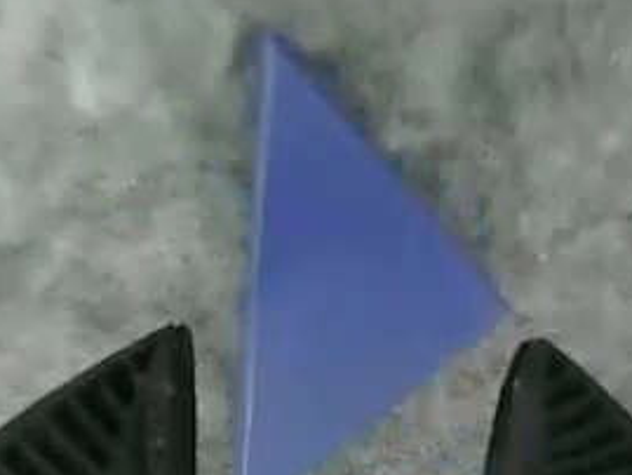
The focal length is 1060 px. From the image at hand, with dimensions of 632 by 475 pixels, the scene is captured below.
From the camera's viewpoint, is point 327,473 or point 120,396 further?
point 327,473

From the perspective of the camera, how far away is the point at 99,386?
0.376 ft

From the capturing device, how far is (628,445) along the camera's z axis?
11.0cm

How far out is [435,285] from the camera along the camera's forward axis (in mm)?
143

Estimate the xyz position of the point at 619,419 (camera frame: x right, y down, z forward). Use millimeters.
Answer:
(32, 19, 113)

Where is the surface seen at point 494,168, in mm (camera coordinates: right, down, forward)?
(24, -9, 144)

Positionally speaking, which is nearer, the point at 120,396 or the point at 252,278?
the point at 120,396

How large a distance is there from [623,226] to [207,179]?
57 millimetres

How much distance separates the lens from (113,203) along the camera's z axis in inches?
5.67

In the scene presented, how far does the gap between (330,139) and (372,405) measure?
0.038m

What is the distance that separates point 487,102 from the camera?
142 mm

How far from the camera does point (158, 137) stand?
142 mm

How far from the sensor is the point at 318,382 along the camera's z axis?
0.145 metres

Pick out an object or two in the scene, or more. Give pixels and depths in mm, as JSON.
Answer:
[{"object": "dark blue triangle", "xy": [334, 271], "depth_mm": 141}]

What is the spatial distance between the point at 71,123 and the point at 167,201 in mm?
17

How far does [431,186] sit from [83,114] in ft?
0.158

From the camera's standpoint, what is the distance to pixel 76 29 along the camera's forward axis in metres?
0.138
